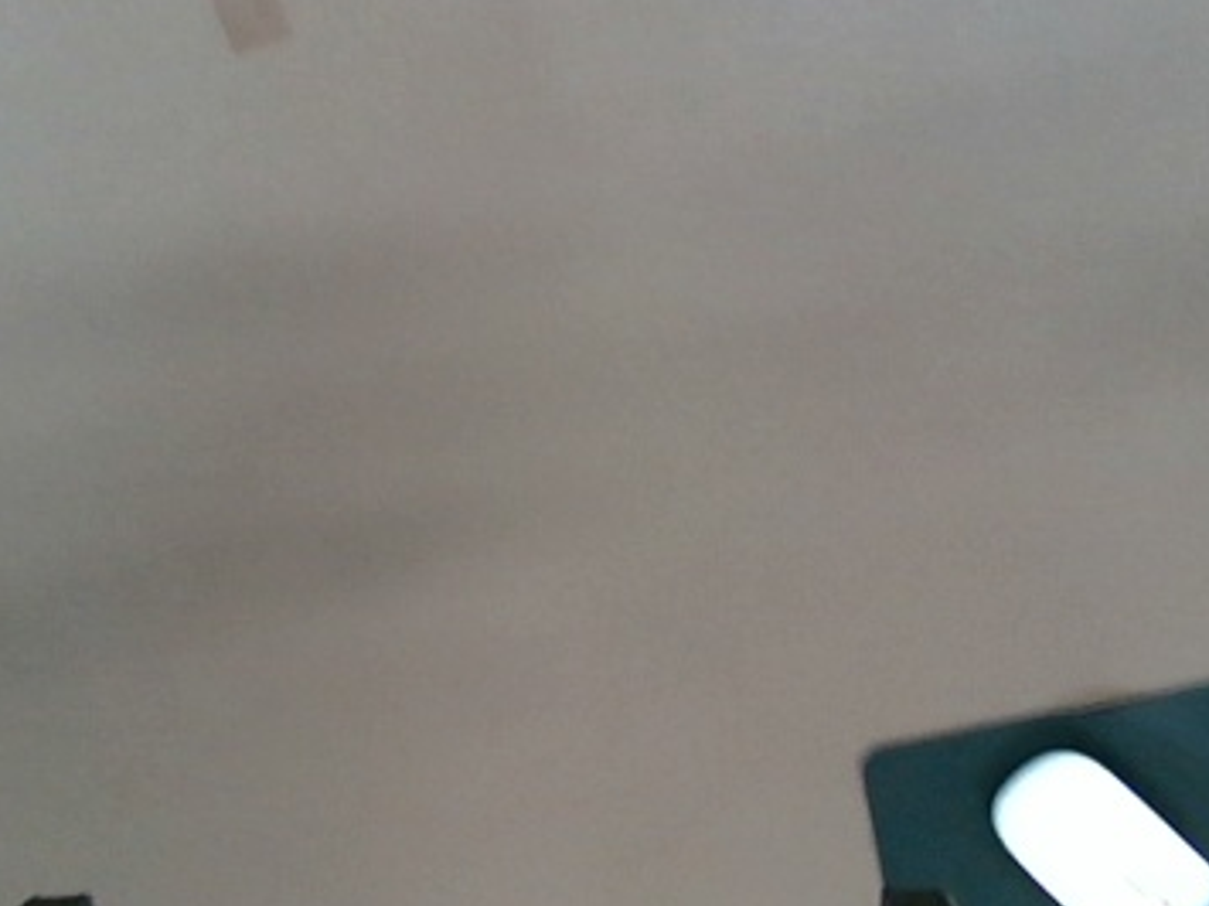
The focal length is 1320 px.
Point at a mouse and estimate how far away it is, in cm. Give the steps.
Location: (1108, 853)
Edge pixels: (1059, 900), (1145, 809)
Apparent size = √((1145 - 1059)² + (900 - 809)²) = 125 px
Real size ≈ 5.5 cm
Distance from the camera = focal length · real size / apparent size = 1320 · 5.5 / 125 = 58.1 cm
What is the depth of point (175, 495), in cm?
54.2
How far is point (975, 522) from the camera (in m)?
0.55
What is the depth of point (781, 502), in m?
0.54
